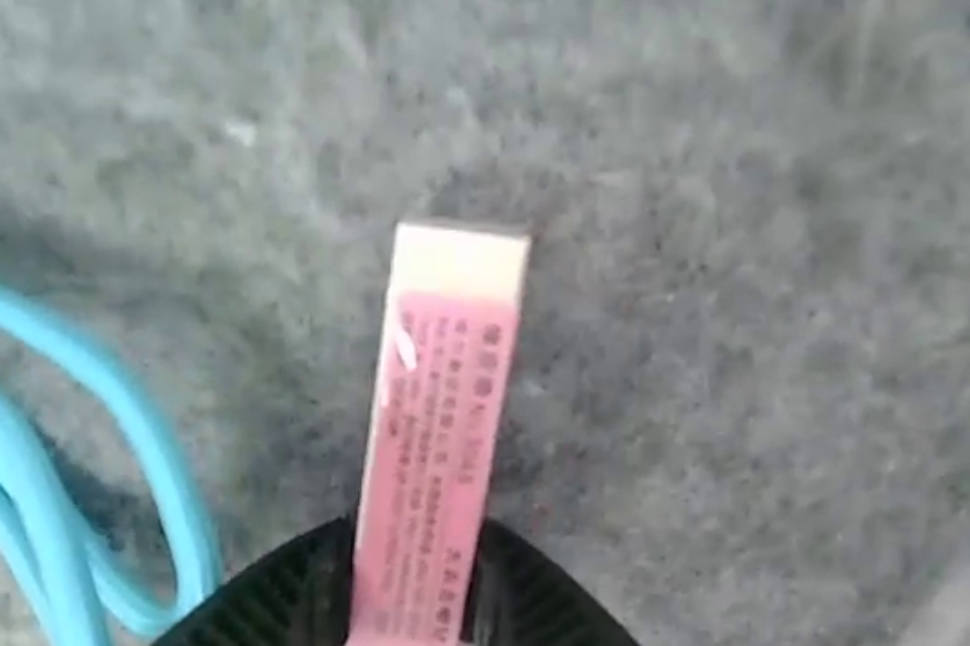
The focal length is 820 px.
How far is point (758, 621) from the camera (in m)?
0.125
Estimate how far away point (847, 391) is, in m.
0.114
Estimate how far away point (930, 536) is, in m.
0.120
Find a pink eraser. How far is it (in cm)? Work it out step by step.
Position in the image: (435, 467)
Edges: (369, 436), (493, 453)
Size in the image = sqrt((493 - 369)^2 + (453 - 436)^2) = 125 px
Real size: about 1.6 cm
Distance = focal length * real size / size in the image = 820 * 1.6 / 125 = 10.5 cm
